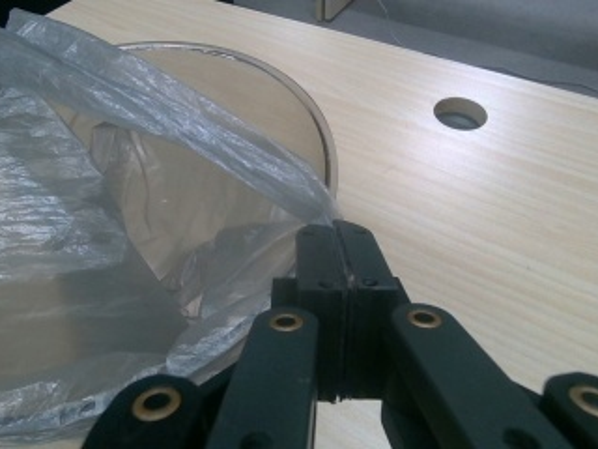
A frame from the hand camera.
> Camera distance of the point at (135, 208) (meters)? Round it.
0.19 m, roughly.
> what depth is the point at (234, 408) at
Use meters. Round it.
Its depth is about 0.05 m.
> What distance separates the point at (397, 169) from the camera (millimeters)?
I'd estimate 354 mm.
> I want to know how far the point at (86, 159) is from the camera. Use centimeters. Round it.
19 cm.
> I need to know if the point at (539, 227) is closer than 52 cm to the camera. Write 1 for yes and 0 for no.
1
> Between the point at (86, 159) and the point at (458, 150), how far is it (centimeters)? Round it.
approx 30 cm
